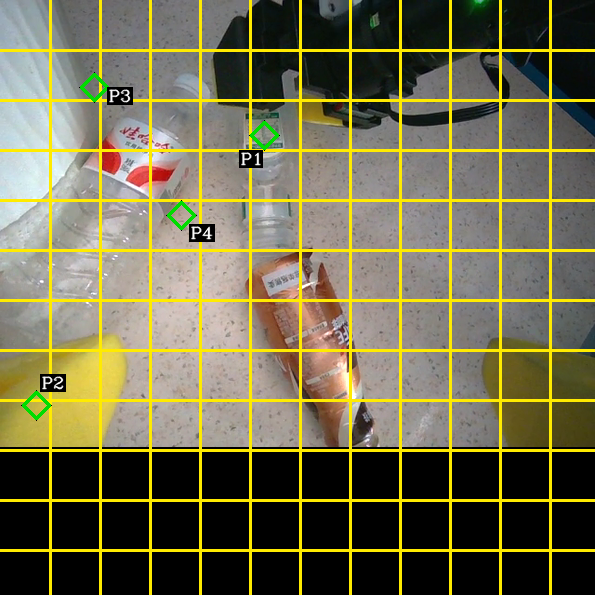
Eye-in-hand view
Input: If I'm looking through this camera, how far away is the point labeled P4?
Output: roughly 309 mm
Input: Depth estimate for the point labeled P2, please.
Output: roughly 65 mm
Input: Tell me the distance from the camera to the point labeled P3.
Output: roughly 337 mm
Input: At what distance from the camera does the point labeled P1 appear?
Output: roughly 284 mm
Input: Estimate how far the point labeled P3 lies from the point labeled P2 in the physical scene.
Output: roughly 347 mm
